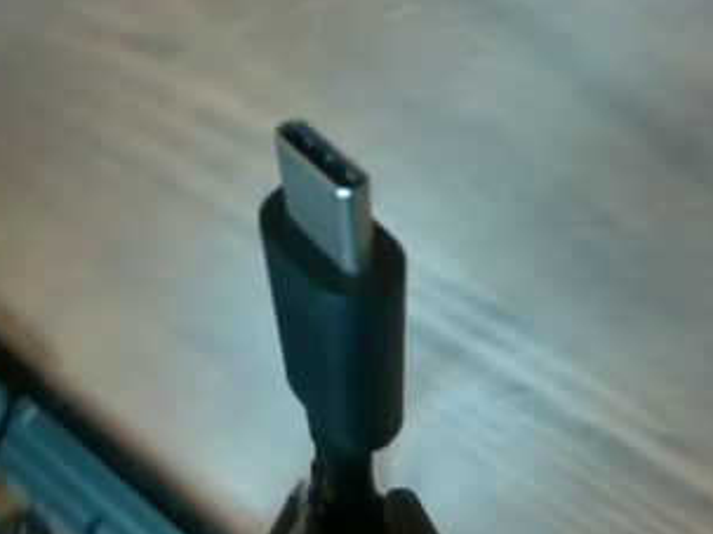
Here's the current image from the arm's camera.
Input: From where this photo was taken, how far away is pixel (492,405) in cm? Tell me briefly.
Output: Somewhere near 31.0 centimeters.
Input: From where this photo was taken, how far away is pixel (648,518) in cm? Tell me briefly.
Output: Somewhere near 30.1 centimeters.
Input: From where this photo was taken, how far away is pixel (172,137) in cm? Tell me briefly.
Output: Somewhere near 32.9 centimeters.
